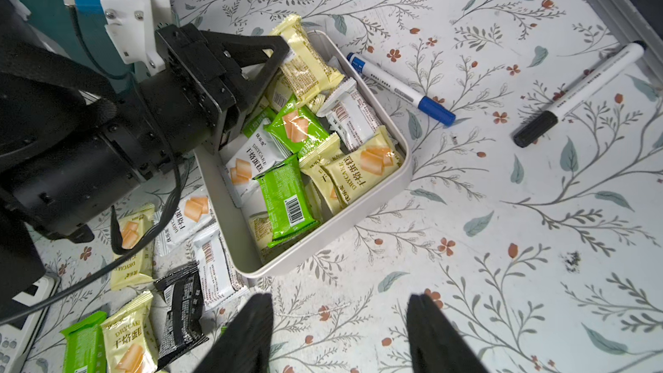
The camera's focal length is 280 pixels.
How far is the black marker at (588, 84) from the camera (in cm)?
25.5
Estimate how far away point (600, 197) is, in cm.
24.5
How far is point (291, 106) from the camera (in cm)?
30.5
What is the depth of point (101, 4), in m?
0.218
